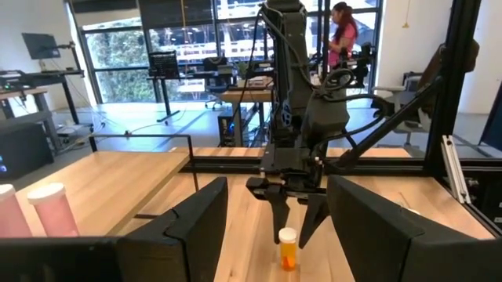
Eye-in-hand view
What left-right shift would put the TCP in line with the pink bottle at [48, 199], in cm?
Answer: Left by 19.6 cm.
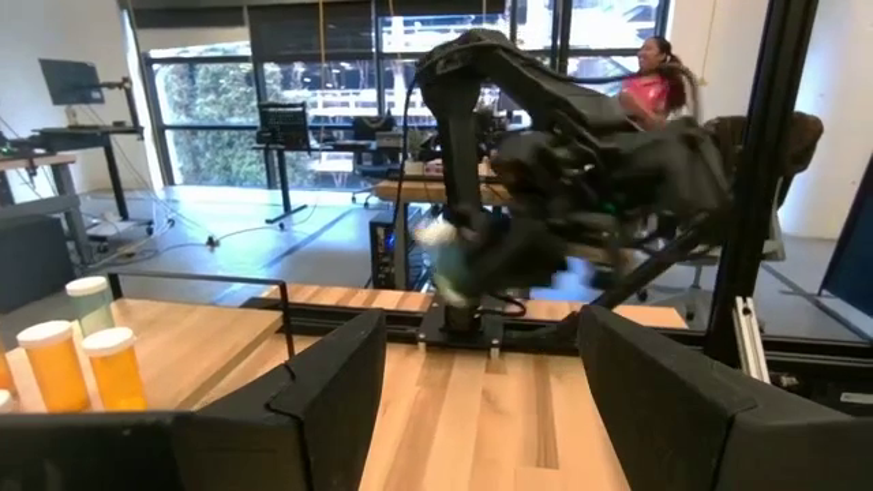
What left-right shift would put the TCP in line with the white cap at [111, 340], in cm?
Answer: Left by 22.3 cm.
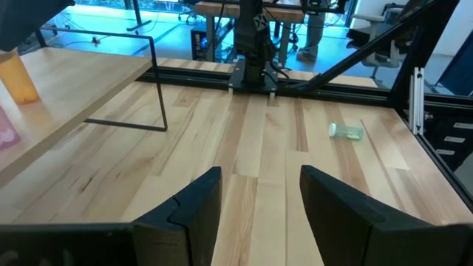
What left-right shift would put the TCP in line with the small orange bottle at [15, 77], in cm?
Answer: Left by 24.5 cm.
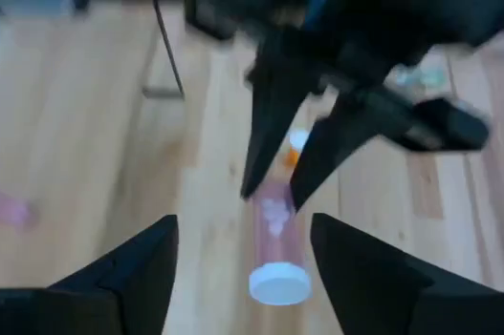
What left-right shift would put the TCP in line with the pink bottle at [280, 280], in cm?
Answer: Right by 1.8 cm.
